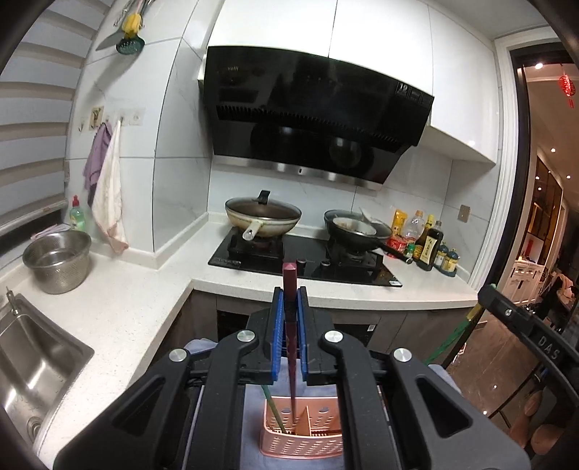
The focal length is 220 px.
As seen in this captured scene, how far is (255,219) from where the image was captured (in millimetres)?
793

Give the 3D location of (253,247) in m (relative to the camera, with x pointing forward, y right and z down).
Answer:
(0.903, -0.150, 0.054)

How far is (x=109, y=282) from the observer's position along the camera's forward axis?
496 millimetres

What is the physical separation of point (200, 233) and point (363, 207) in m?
0.879

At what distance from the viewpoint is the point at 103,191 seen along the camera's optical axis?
0.501 m

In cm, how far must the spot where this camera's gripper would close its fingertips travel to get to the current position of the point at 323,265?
70.5

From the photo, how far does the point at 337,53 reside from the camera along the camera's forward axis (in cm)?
59.9

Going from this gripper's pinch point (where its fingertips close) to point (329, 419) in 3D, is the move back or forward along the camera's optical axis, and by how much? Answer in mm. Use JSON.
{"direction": "forward", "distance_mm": 141}

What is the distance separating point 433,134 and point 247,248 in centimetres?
98.2

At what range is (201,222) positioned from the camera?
1063 mm

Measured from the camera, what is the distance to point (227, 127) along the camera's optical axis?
89.3 centimetres

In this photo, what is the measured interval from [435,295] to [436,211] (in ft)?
2.336

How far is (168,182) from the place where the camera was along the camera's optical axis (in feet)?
2.155

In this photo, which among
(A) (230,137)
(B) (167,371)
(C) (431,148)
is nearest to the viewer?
(B) (167,371)

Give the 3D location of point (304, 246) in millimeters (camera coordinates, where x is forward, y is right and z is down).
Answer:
(1063, 69, 58)

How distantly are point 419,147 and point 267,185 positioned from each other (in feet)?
3.053

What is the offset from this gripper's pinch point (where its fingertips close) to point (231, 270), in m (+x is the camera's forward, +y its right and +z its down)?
(0.610, -0.199, 0.089)

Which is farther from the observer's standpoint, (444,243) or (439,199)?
(439,199)

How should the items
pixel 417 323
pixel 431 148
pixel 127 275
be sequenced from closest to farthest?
pixel 127 275 → pixel 417 323 → pixel 431 148

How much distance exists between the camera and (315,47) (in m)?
0.591

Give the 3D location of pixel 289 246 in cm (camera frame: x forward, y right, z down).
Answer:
(103.1, -0.2, 5.5)

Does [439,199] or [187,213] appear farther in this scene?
[439,199]

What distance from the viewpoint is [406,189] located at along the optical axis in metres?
1.181

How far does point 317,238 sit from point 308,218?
0.118 meters

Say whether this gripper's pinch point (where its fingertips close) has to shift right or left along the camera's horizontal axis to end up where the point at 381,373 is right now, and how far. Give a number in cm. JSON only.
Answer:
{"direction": "right", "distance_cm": 3.1}

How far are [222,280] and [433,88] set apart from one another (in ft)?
3.649

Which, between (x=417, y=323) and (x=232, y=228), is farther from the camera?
(x=232, y=228)
